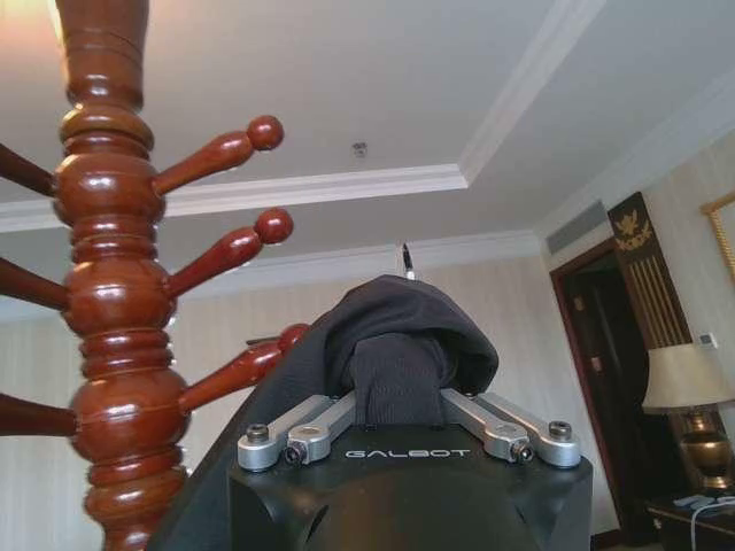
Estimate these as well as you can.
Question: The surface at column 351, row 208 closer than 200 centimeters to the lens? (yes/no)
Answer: no

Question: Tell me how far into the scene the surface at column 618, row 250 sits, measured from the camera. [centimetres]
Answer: about 299 centimeters

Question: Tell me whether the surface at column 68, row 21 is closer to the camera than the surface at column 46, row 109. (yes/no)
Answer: yes

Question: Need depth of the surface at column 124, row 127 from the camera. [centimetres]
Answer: about 38 centimeters

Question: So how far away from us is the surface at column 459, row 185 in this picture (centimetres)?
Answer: about 285 centimeters

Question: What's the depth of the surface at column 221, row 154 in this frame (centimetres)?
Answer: about 38 centimeters

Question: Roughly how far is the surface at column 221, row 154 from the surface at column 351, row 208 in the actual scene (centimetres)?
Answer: about 253 centimeters

